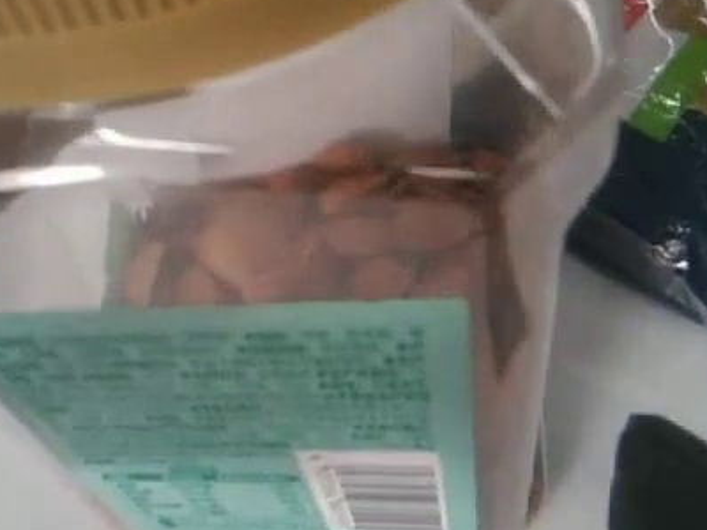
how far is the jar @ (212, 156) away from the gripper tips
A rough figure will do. 49 mm
